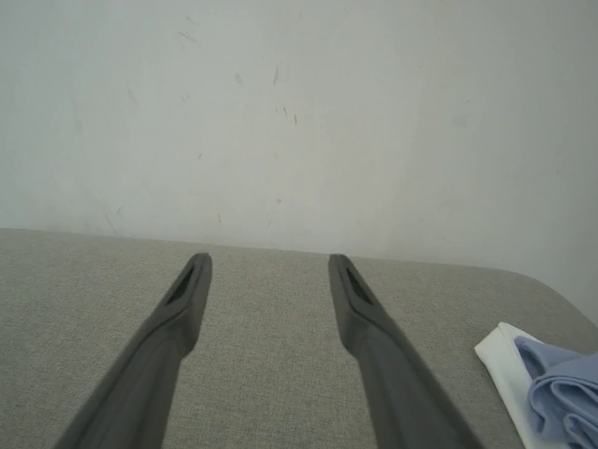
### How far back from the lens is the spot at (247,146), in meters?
About 0.552 meters from the camera.

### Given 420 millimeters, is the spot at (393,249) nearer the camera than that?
no

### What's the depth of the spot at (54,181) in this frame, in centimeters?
I'd say 62.1 centimeters.

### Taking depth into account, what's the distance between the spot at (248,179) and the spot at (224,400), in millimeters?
roughly 406 millimeters

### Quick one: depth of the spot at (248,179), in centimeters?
That's 58.0 centimeters.

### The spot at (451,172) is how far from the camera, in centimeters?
It's 54.4 centimeters away.

